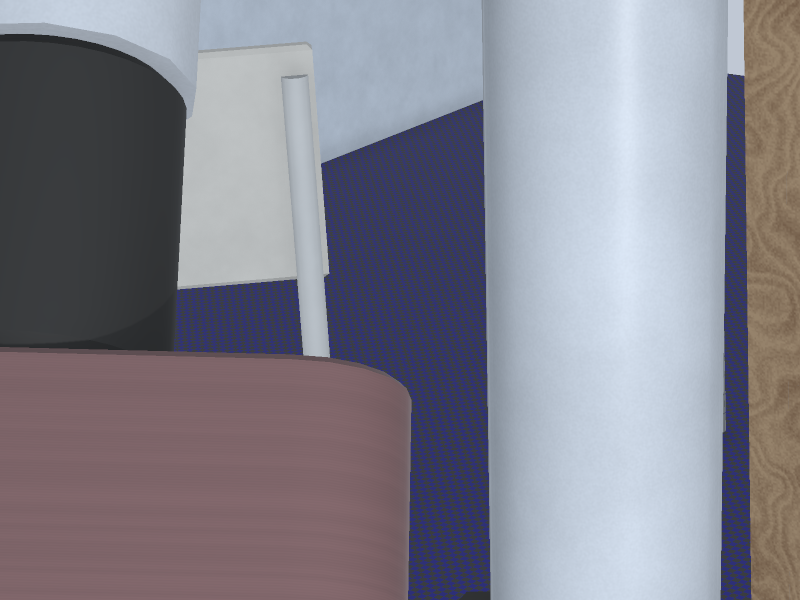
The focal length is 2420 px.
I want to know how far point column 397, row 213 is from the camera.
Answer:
Depth: 183.3 in.
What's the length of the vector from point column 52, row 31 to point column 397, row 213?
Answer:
165.4 in or so.
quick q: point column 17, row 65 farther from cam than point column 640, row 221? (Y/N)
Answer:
N
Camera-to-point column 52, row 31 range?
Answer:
Roughly 17.9 in from the viewpoint.
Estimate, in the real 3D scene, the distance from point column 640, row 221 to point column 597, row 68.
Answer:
That's roughly 1.5 in.
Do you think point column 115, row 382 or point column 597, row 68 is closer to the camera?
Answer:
That's point column 115, row 382.
